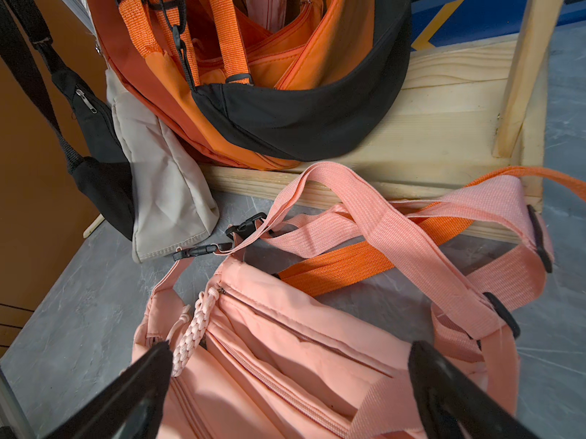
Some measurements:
Question: How far should I advance the hand so its fingertips are level with the pink bag at pixel (289, 379) (cm)? Number only.
Answer: 5.6

Question: Gripper-to-pink bag at pixel (289, 379) alignment offset, please. Report lengths in cm.
Answer: left 0.2; down 10.6

